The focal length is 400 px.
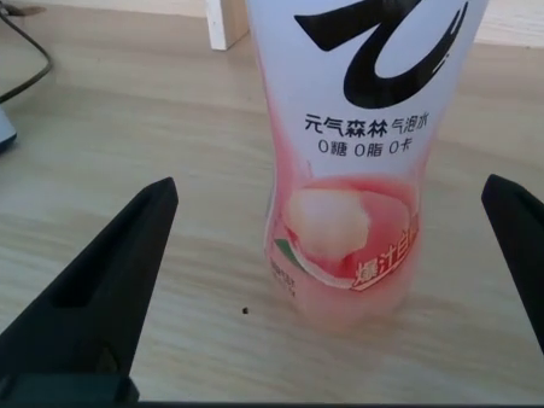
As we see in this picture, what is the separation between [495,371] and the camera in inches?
6.55

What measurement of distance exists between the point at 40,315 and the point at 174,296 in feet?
0.45

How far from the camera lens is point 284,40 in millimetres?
93

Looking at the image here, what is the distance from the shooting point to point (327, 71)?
0.09 metres

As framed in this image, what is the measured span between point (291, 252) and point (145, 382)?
0.09 meters

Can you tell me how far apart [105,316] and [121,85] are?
36.6 cm

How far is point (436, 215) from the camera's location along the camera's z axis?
0.763 feet

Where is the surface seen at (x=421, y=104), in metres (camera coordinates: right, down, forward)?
(0.039, -0.026, 0.099)

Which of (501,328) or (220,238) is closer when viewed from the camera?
(501,328)

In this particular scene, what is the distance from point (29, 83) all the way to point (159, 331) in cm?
30.0

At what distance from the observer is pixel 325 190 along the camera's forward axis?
0.393 ft

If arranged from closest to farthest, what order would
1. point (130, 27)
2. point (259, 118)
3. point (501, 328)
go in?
point (501, 328)
point (259, 118)
point (130, 27)

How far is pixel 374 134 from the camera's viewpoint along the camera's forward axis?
0.10 metres

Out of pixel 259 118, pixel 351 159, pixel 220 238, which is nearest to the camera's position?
pixel 351 159

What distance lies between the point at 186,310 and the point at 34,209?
13.5 centimetres

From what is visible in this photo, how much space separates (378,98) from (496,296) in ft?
0.49

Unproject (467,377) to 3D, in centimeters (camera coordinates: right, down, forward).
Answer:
(8.6, 7.6, 16.5)

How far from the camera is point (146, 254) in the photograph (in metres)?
0.10

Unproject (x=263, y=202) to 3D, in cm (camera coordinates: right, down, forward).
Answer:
(-0.5, -0.1, 26.0)

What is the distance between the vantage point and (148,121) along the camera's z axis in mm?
343

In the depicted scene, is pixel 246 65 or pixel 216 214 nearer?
pixel 216 214

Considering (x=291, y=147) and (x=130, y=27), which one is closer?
(x=291, y=147)

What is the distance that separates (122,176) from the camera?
286mm
